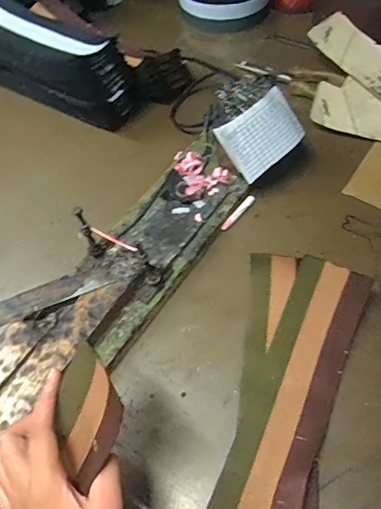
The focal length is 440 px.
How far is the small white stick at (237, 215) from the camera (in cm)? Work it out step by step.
Edges: (254, 196), (221, 230)
Actual span: about 6.0 cm
Span in pixels = sqrt((254 - 221)^2 + (230 - 196)^2) = 47 px
Distance from the camera = focal length * actual span / span in pixels = 440 * 6.0 / 47 = 56.2 cm
